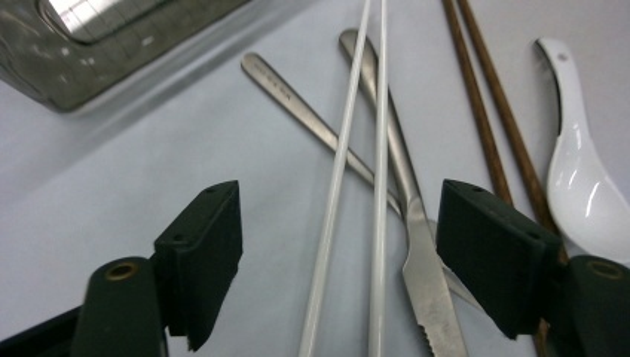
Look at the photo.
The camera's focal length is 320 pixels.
**Question:** If you measured straight from pixel <589, 58> to pixel <364, 58> with a ruler, what would you get in inches? Answer in JSON.
**Answer:** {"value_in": 5.6}

**Question:** If you measured straight from pixel <428, 329> to pixel <529, 17> with a ruler, what would you get in inches? Answer in JSON.
**Answer:** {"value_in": 7.9}

**Question:** If you measured straight from pixel <86, 107> to pixel <626, 145> with a ruler, what would you get in inches? Answer in JSON.
**Answer:** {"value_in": 12.1}

